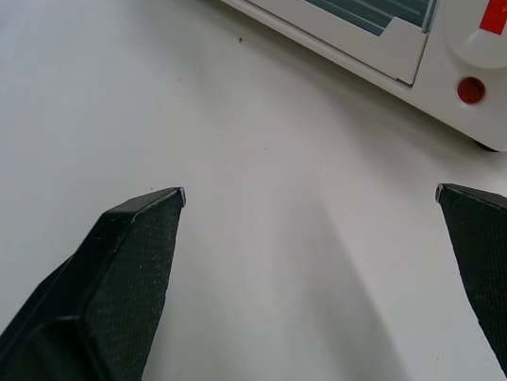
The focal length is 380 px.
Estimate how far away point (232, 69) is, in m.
0.246
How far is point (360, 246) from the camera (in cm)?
15.4
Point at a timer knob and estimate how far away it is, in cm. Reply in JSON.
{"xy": [502, 0], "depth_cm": 13.1}
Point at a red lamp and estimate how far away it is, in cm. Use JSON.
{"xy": [470, 91], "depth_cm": 16.4}
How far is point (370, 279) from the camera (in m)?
0.144
